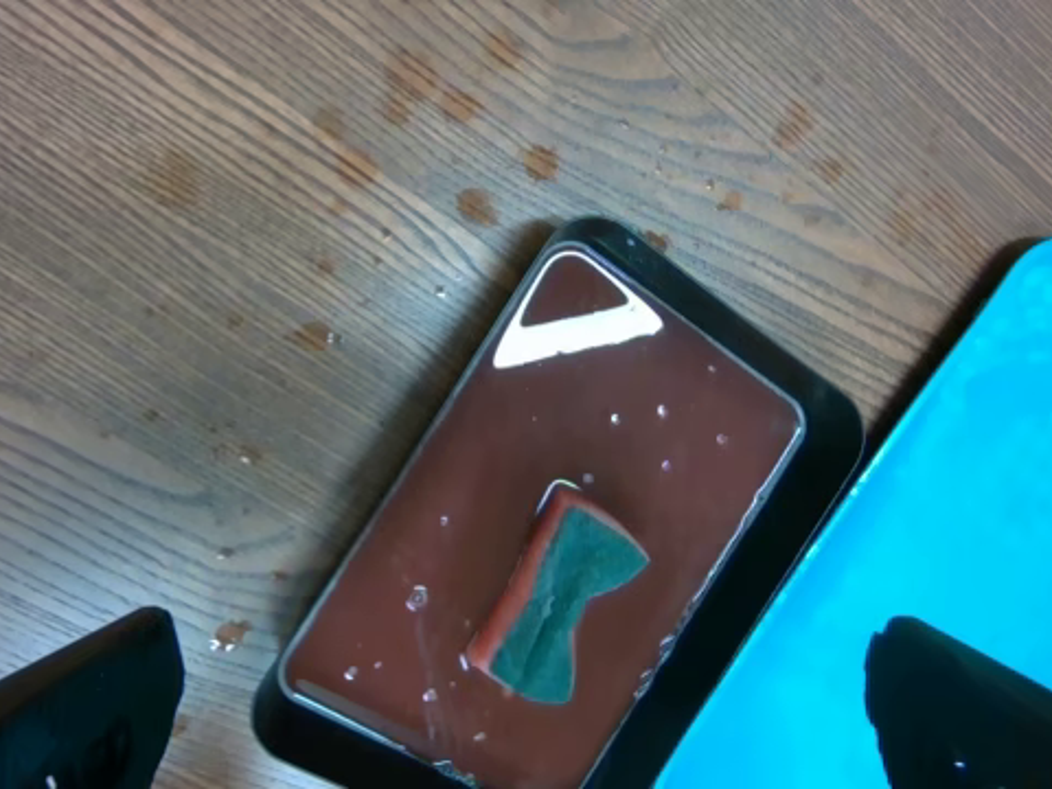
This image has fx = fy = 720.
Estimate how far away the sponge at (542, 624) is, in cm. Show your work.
Real span ≈ 9.6 cm
Opposite edges: (508, 686), (605, 514)
Span in pixels = √((605 − 508)² + (686 − 514)²) = 197 px
Depth = focal length × real span ÷ span in pixels = 720 × 9.6 ÷ 197 = 35.1 cm
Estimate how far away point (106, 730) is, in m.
0.080
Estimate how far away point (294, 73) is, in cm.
30.6
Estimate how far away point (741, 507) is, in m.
0.376
